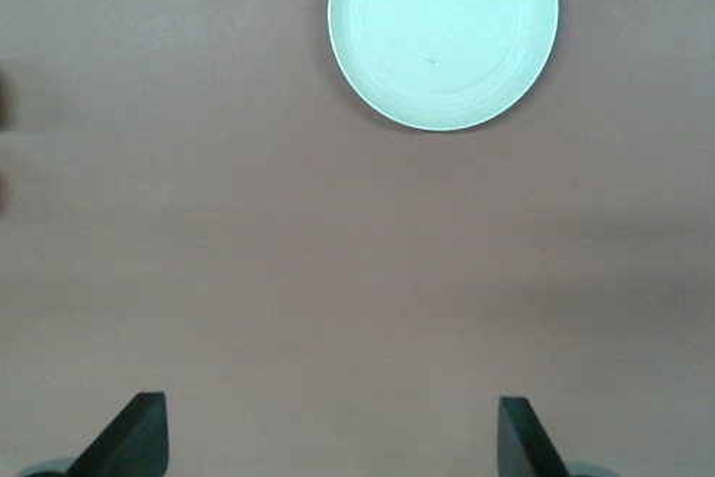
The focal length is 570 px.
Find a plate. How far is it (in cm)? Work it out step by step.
Location: (444, 15)
Edge pixels: (328, 10), (558, 10)
Apparent size = 558 - 328 = 230 px
Real size ~ 22.8 cm
Depth = focal length * real size / apparent size = 570 * 22.8 / 230 = 56.5 cm
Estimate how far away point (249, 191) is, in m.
0.63
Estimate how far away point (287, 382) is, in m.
0.68
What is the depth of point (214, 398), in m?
0.69
